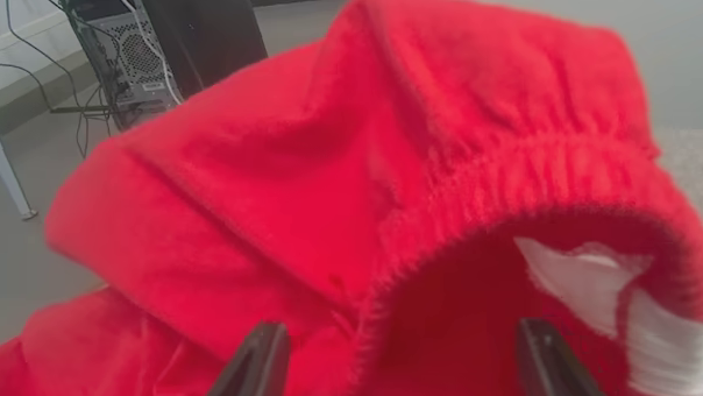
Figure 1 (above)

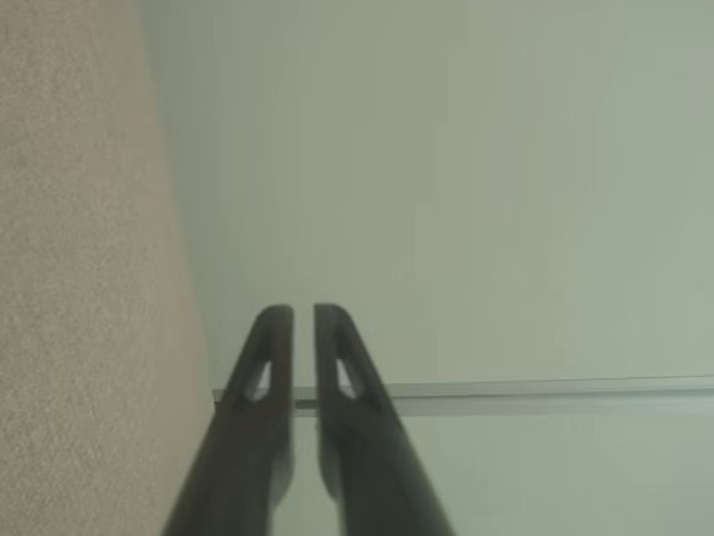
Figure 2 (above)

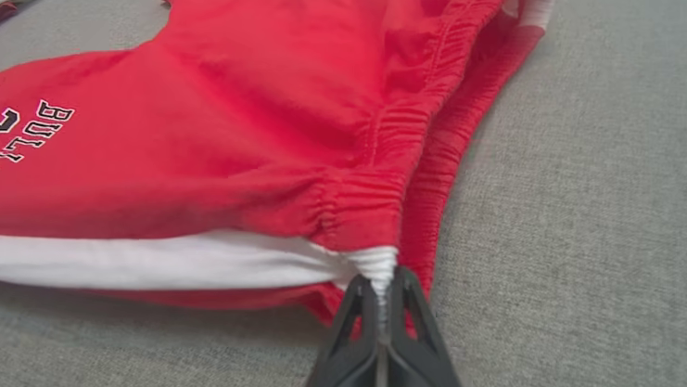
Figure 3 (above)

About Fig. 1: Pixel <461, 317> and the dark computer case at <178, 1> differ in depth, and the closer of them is pixel <461, 317>.
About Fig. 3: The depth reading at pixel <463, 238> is 6.2 inches.
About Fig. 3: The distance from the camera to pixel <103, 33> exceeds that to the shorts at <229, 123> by 6.4 inches.
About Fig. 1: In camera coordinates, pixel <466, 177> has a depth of 3.2 inches.
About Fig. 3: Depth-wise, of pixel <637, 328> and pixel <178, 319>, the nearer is pixel <637, 328>.
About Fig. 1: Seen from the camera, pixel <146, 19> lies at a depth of 43.0 inches.
